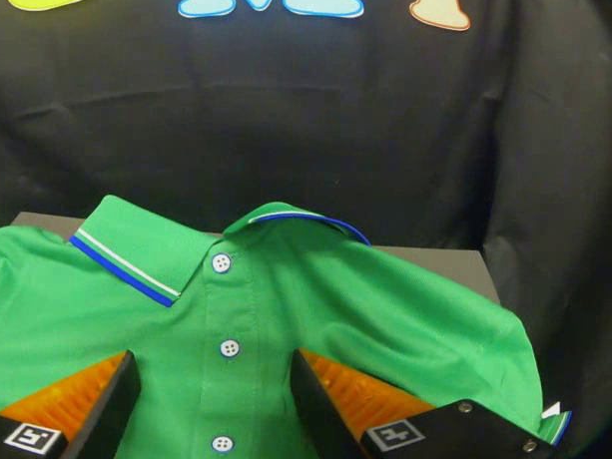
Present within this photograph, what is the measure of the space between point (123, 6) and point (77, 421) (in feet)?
2.45

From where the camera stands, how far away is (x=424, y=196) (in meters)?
0.86

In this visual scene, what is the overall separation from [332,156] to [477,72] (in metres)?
0.44

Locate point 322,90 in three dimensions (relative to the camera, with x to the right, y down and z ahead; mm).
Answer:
(51, -335, 641)

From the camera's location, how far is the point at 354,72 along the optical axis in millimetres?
612

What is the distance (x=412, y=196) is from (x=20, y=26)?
1075mm

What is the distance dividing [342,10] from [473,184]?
1.774ft

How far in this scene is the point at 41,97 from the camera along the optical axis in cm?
48.9

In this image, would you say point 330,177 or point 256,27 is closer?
point 256,27

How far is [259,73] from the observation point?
603 mm

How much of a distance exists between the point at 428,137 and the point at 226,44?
0.51m

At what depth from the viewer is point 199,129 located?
675 mm

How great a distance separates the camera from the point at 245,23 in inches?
20.48

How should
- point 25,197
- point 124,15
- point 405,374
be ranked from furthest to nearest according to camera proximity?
point 25,197, point 124,15, point 405,374

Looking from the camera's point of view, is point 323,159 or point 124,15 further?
point 323,159

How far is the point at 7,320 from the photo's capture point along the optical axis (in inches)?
5.16

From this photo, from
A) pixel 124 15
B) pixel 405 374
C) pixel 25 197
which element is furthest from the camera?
pixel 25 197

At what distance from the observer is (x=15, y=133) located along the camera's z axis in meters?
0.51

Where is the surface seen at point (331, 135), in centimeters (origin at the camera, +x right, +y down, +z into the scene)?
(6.7, -24.3, 72.0)

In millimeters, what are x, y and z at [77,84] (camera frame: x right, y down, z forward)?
(-467, -369, 509)

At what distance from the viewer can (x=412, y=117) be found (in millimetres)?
688

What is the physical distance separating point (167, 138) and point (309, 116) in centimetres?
33.0

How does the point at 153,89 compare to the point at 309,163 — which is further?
the point at 309,163
